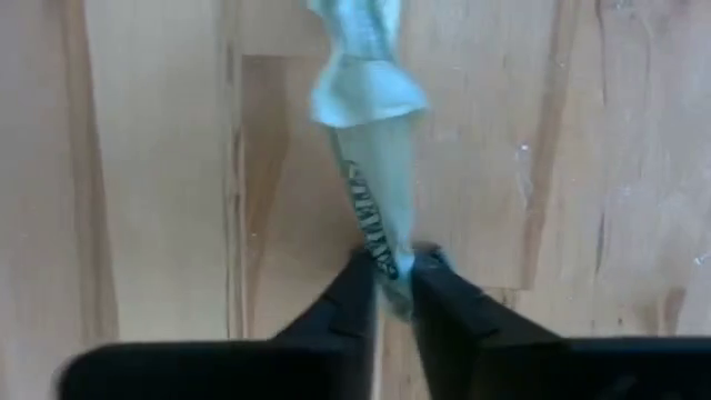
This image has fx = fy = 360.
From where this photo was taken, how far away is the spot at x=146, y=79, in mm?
74
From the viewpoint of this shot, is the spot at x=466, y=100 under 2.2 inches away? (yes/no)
No.
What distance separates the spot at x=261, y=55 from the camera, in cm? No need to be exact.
7
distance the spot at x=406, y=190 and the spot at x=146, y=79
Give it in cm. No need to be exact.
6
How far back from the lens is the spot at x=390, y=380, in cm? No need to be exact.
10
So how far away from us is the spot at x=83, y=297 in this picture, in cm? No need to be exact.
9
